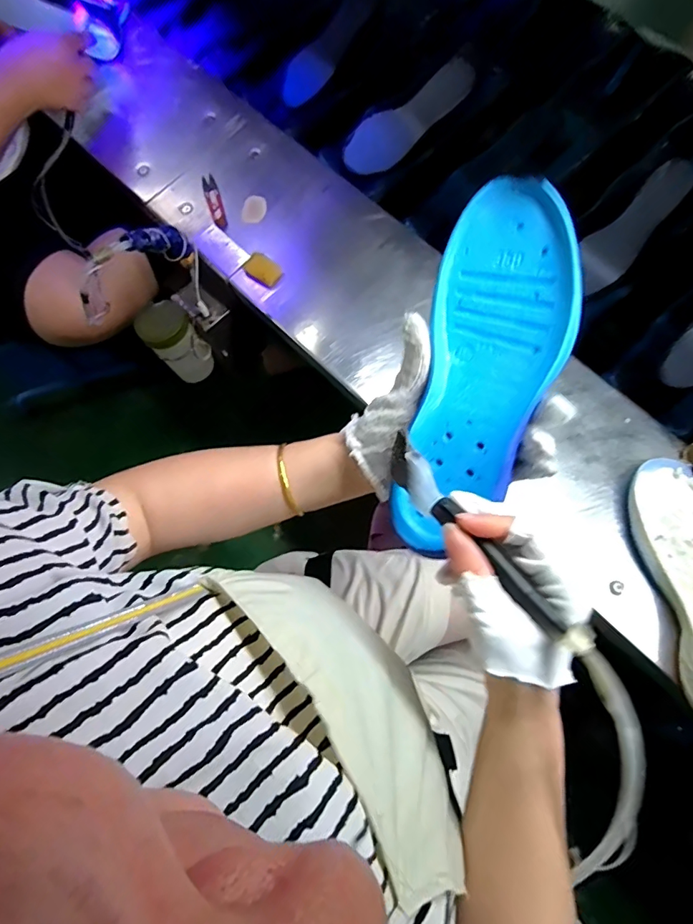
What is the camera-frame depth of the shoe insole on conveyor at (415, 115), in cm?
74.2
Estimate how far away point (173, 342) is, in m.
0.727
